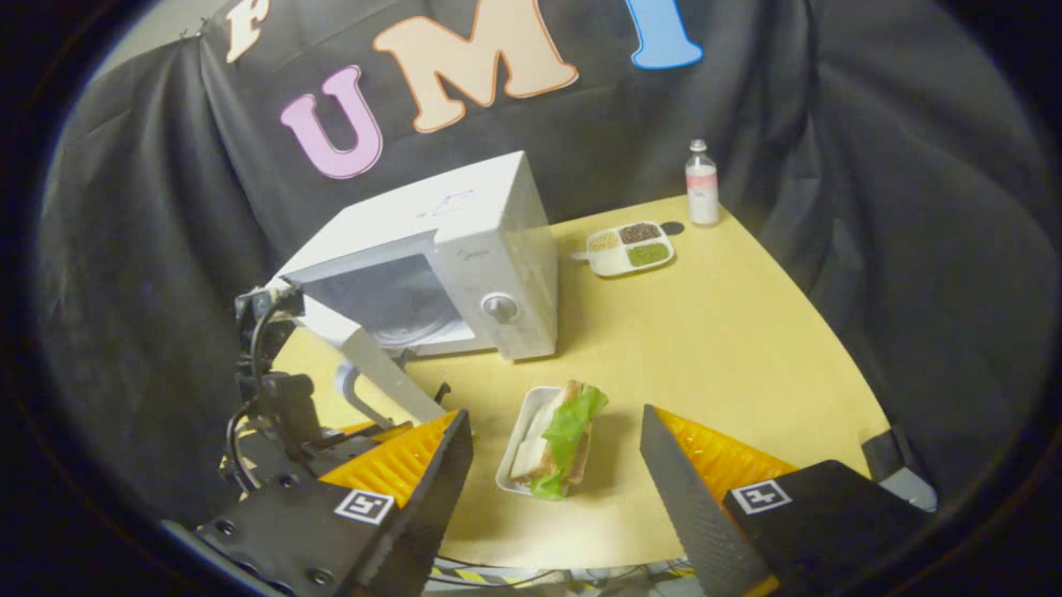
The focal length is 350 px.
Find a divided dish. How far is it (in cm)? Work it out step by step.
Position in the image: (629, 250)
Edges: (586, 260), (669, 239)
Apparent size = √((669 - 586)² + (260 - 239)²) = 86 px
Real size ≈ 16.1 cm
Distance from the camera = focal length × real size / apparent size = 350 × 16.1 / 86 = 65.5 cm
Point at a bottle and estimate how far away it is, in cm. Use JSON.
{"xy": [702, 185], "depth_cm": 56.1}
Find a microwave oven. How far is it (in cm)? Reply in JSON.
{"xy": [463, 254], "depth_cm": 36.8}
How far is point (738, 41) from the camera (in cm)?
46.2
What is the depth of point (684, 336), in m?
0.44
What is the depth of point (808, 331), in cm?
36.3
